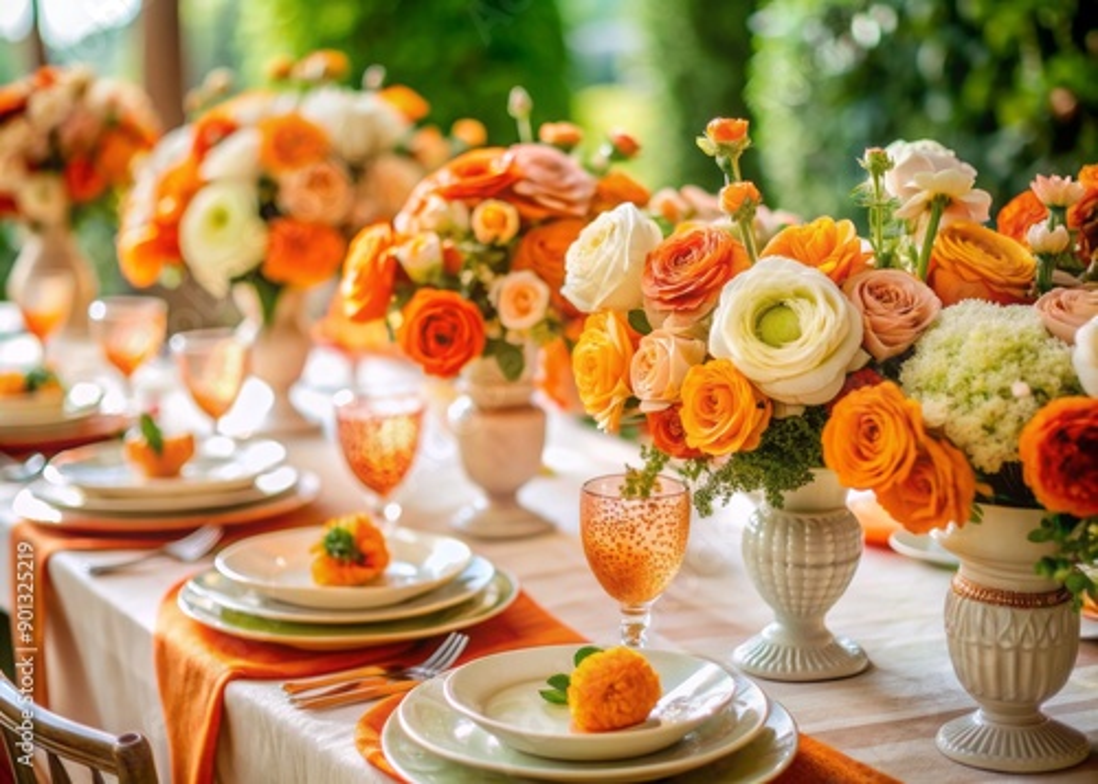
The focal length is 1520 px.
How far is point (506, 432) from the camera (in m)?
1.884
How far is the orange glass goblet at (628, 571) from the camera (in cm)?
131.2
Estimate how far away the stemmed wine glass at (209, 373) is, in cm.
215.4
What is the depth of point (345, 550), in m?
1.544
